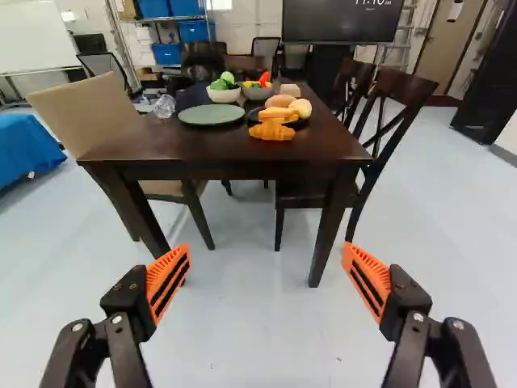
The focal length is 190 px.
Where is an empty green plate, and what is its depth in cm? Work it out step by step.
Location: (211, 115)
Edges: (178, 115), (244, 115)
Span in the image = 244 - 178 = 66 px
Actual span: about 24.7 cm
Depth = focal length * actual span / span in the image = 190 * 24.7 / 66 = 71.1 cm
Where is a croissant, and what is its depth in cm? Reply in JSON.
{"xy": [272, 132], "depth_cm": 56.5}
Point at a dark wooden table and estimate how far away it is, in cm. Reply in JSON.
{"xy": [217, 149], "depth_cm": 53.2}
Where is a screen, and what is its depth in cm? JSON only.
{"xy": [342, 22], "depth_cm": 286.7}
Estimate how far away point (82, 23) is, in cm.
325.2
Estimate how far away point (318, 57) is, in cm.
318.9
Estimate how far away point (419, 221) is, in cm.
128.3
